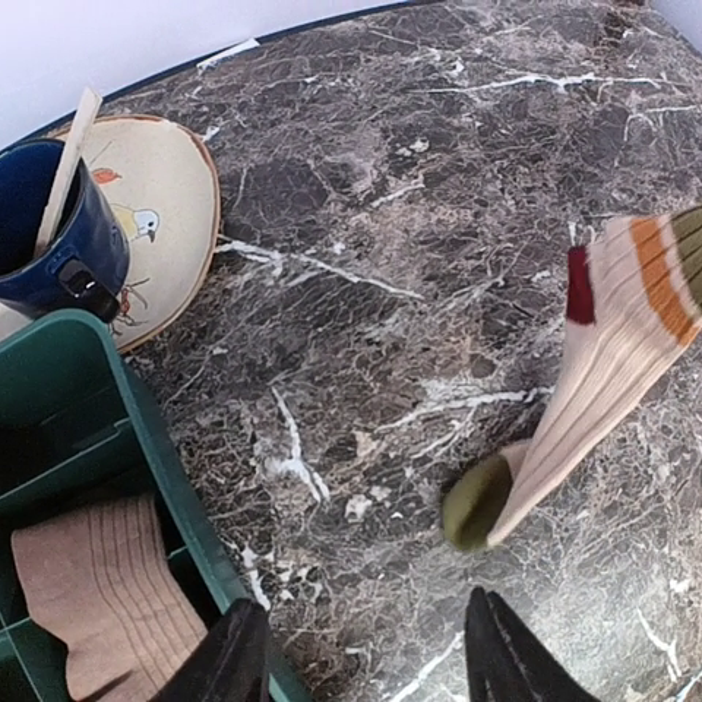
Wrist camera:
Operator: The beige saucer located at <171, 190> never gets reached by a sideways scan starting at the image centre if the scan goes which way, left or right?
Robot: right
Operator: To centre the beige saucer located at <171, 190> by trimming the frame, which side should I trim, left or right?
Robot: right
